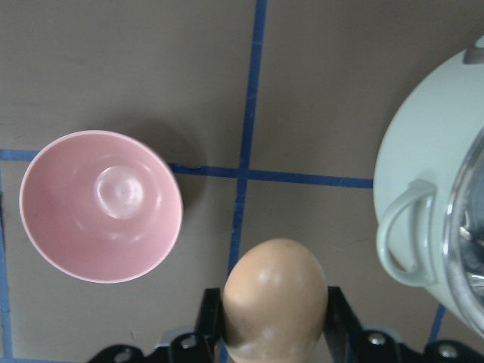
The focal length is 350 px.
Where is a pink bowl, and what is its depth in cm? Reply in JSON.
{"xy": [101, 204], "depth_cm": 33.8}
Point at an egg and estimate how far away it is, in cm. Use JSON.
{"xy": [274, 298], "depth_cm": 13.2}
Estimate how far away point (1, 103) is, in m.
0.32
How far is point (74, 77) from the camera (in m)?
0.32
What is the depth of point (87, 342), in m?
0.39
